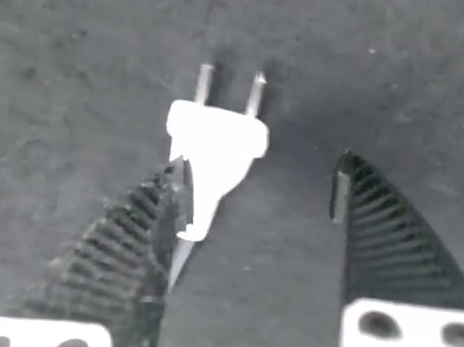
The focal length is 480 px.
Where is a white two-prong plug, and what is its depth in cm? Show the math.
Location: (220, 141)
Endpoints: (169, 155), (267, 149)
Apparent span = √((267 − 169)² + (155 − 149)²) = 98 px
True span ≈ 2.6 cm
Distance from the camera = focal length × true span ÷ apparent span = 480 × 2.6 ÷ 98 = 12.7 cm
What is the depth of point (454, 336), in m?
0.076
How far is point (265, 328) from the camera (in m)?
0.164
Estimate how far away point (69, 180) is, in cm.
13.8
